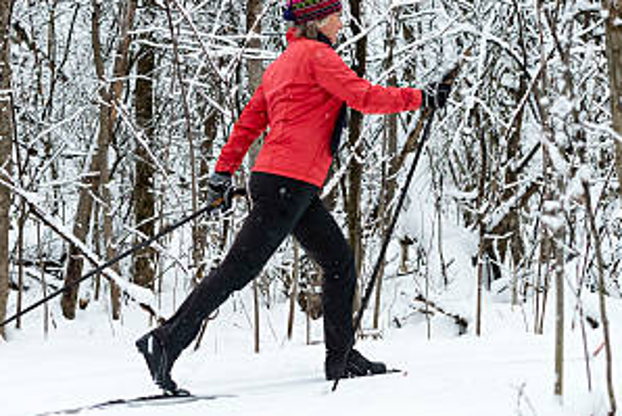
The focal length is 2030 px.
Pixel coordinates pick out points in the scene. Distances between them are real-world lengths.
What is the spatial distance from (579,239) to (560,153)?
294 centimetres

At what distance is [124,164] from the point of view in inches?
882

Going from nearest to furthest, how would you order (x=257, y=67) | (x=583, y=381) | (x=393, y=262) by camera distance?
(x=583, y=381), (x=257, y=67), (x=393, y=262)

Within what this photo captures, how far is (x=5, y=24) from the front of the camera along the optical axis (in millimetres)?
13975

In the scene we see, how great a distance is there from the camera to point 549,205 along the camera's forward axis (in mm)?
5637

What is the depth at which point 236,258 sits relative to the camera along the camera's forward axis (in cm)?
886

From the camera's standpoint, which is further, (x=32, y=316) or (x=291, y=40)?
(x=32, y=316)

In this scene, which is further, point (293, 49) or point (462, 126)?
point (462, 126)

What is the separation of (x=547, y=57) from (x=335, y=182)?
23.2ft

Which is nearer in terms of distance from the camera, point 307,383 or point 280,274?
point 307,383

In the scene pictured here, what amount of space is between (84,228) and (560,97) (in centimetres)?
1181

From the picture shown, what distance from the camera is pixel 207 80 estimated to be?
17.5m

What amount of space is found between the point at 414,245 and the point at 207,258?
14.7ft

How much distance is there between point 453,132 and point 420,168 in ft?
1.74

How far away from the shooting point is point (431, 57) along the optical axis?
17.2 m

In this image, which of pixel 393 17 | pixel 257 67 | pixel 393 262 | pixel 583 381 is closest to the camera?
pixel 583 381

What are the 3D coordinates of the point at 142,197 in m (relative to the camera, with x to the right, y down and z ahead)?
(-1.59, -0.10, 19.22)

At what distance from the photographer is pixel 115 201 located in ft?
71.5

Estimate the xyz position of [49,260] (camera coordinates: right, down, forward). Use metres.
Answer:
(-2.76, 0.55, 21.44)

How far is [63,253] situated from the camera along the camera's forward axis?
2158cm

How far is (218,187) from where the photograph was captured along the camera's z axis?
9818mm

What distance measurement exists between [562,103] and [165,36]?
11.7 meters

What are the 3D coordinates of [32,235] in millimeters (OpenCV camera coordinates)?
(-3304, 321, 24096)
